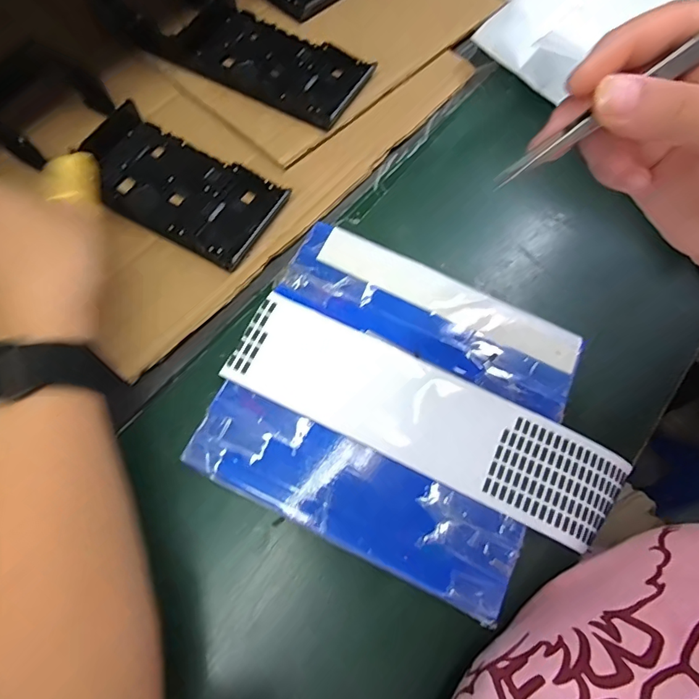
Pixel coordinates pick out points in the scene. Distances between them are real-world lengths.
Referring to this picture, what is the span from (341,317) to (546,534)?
7.15 inches

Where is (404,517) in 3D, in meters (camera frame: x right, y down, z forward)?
(0.032, 0.098, 0.273)

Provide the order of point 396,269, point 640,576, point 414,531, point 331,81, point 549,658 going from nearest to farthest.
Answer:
point 549,658 → point 640,576 → point 414,531 → point 396,269 → point 331,81

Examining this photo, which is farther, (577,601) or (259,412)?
(259,412)

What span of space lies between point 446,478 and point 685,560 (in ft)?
0.39

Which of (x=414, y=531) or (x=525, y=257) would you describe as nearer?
(x=414, y=531)

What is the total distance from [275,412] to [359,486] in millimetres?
68

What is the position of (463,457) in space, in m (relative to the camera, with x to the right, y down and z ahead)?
(0.070, 0.066, 0.286)

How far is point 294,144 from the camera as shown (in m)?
0.35

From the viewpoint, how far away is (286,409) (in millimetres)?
290

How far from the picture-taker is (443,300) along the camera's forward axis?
324 mm

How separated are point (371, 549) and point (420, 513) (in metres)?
0.04

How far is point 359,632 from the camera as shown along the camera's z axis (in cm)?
29.6

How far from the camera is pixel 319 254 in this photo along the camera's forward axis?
0.33 m

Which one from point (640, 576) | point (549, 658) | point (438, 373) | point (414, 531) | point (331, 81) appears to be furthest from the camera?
point (331, 81)

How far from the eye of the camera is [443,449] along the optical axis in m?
0.28

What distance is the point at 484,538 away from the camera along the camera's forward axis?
27.3cm

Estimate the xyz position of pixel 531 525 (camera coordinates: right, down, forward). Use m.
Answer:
(0.108, 0.104, 0.276)

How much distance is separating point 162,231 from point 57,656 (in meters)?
0.25

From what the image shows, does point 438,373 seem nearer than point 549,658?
No

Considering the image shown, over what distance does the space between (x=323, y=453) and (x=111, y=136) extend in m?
0.28

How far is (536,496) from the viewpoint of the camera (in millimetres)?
280

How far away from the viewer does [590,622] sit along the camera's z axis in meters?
0.21
